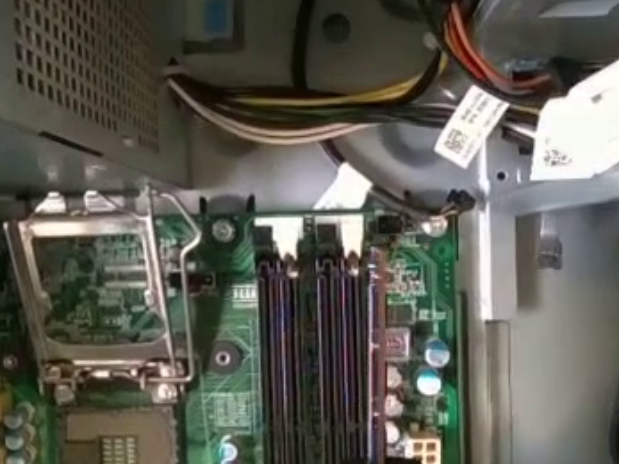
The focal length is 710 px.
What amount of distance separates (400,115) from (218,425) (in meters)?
0.123

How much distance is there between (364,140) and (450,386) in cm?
9.1

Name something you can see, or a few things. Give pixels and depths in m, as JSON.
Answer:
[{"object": "thin dark strip", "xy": [377, 370], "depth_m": 0.237}, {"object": "empty processor socket", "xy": [118, 457], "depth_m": 0.242}]

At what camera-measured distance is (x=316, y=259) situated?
0.233 m

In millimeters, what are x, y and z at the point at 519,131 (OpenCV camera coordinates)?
(67, -32, 224)

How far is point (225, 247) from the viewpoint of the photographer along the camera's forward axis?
242 millimetres

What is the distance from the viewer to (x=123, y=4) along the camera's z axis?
0.186 metres

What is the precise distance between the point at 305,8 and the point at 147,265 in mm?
105

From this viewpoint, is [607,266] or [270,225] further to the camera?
[607,266]

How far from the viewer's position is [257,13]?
0.830 feet

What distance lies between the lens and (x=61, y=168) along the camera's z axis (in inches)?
6.84

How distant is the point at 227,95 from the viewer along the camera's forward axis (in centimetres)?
23.3

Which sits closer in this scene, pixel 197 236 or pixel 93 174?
pixel 93 174

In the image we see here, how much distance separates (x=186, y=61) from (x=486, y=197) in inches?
4.54

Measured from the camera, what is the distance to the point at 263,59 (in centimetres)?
25.2

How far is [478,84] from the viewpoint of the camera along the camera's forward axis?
207 millimetres

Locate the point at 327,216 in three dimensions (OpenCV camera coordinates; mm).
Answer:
(6, -5, 240)
